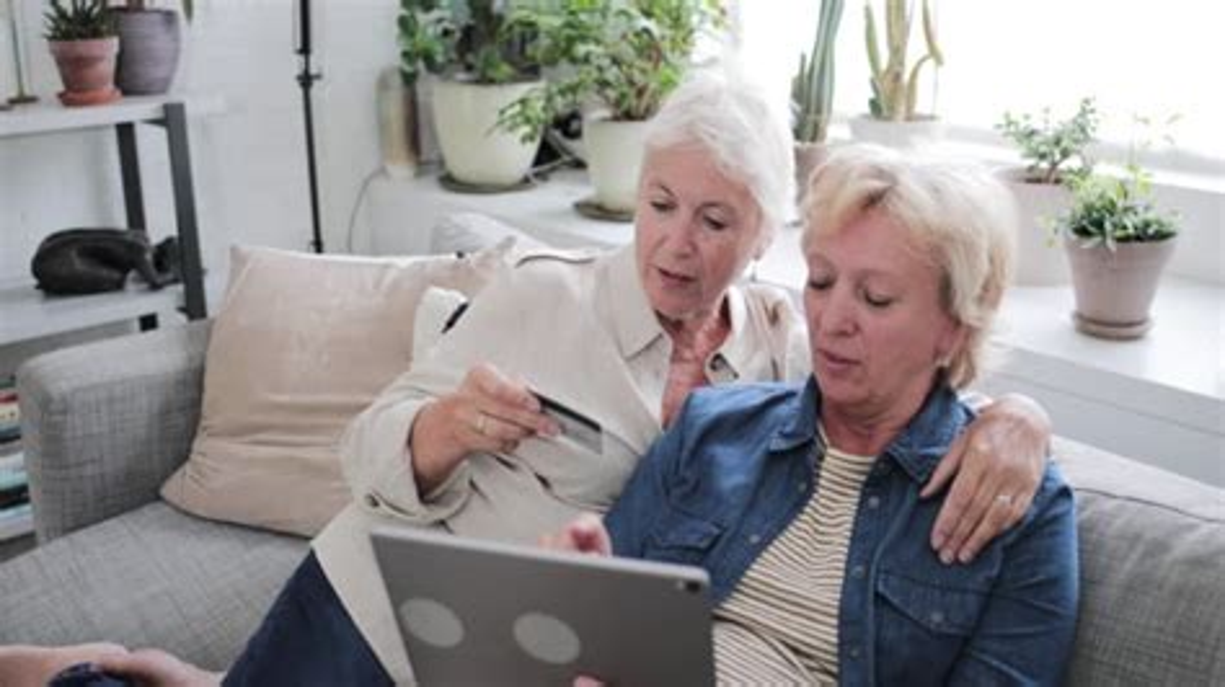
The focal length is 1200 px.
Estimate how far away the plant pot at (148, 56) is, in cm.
249.4
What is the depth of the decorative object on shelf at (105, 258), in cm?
247.5
